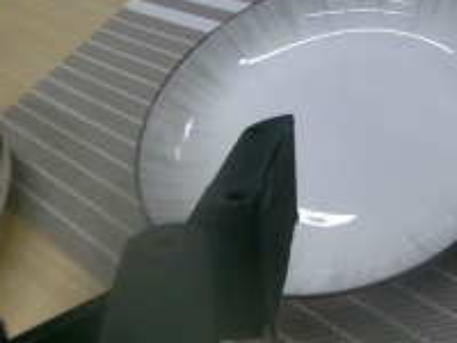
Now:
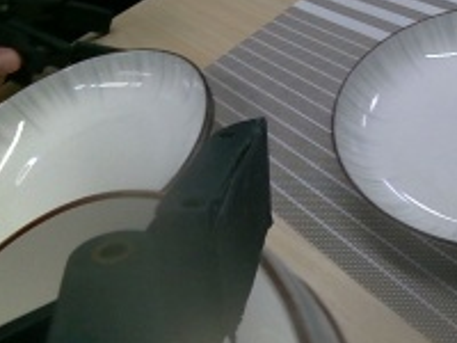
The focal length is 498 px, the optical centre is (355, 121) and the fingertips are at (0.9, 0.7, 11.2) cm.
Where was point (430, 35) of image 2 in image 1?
[262, 22]
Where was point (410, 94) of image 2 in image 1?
[245, 98]
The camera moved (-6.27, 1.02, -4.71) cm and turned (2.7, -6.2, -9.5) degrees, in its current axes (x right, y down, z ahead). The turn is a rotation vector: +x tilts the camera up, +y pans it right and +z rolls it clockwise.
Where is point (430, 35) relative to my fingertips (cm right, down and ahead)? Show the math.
Match in image 1: (262, 22)
Lens distortion: small
Corrected for the turn = (262, 22) rotated by (-2.7, 6.2, 9.5) degrees = (332, 38)
Disparity in x = 332 - 430 = -98 px
Pixels from centre = 332 - 355 = -23 px
Depth = (focal length · move right - pixels from centre · move ahead) / disparity = (498 · (-6.27) - (-23) · (-4.71)) / (-98) = (-3122.46 - 108.33) / (-98) = -3230.79 / (-98) = 33.0 cm
Right of the camera = (x - centre x) · depth / focal length = (430 - 355) · 33.0 / 498 = 5.0 cm
Down from the camera = (y - centre y) · depth / focal length = (35 - 121) · 33.0 / 498 = -5.7 cm
Offset = (right, down, depth) - fingertips = (5.0, -5.7, 33.0) - (0.9, 0.7, 11.2) = (4.1, -6.4, 21.8) cm
Between the fingers? no
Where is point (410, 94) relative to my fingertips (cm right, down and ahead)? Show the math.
Match in image 1: (245, 98)
Lens distortion: small
Corrected for the turn = (245, 98) rotated by (-2.7, 6.2, 9.5) degrees = (304, 109)
Disparity in x = 304 - 410 = -106 px
Pixels from centre = 304 - 355 = -51 px
Depth = (focal length · move right - pixels from centre · move ahead) / disparity = (498 · (-6.27) - (-51) · (-4.71)) / (-106) = (-3122.46 - 240.21) / (-106) = -3362.67 / (-106) = 31.7 cm
Right of the camera = (x - centre x) · depth / focal length = (410 - 355) · 31.7 / 498 = 3.5 cm
Down from the camera = (y - centre y) · depth / focal length = (94 - 121) · 31.7 / 498 = -1.7 cm
Offset = (right, down, depth) - fingertips = (3.5, -1.7, 31.7) - (0.9, 0.7, 11.2) = (2.6, -2.4, 20.5) cm
Between the fingers? no
